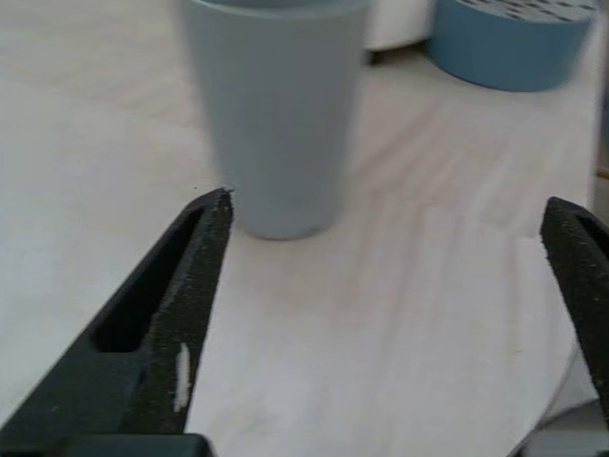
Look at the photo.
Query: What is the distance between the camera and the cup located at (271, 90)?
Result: Roughly 6.9 in
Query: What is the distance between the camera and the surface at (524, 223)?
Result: Roughly 9.6 in
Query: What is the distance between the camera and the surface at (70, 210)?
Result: Roughly 10.0 in
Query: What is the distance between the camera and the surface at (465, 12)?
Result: Roughly 12.7 in
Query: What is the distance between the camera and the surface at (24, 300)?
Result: Roughly 8.4 in
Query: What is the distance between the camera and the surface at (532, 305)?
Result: Roughly 8.2 in
